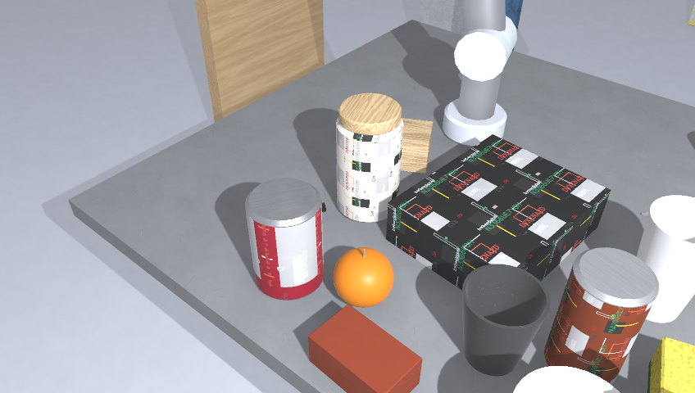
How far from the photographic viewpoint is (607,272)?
47.8 cm

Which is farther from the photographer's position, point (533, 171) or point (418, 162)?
point (418, 162)

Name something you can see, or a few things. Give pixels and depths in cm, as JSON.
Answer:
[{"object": "block", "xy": [415, 145], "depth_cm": 76.1}]

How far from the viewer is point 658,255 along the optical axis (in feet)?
1.785

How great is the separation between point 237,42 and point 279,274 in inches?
62.86

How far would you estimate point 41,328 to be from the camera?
1608 mm

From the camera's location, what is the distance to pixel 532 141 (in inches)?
33.36

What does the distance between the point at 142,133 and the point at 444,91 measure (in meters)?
1.720

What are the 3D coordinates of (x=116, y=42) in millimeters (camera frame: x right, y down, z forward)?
(-1184, -789, 3030)

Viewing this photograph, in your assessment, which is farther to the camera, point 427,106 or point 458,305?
point 427,106

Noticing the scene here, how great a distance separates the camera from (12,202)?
2.027 meters

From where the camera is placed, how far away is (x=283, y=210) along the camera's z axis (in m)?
0.556

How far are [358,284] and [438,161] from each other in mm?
294

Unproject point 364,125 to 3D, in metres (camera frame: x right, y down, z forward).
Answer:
(0.018, -0.075, 0.621)

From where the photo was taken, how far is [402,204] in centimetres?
64.6

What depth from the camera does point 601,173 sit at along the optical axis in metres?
0.788

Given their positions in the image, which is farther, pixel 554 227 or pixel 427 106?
pixel 427 106

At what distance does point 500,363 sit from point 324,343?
6.21 inches
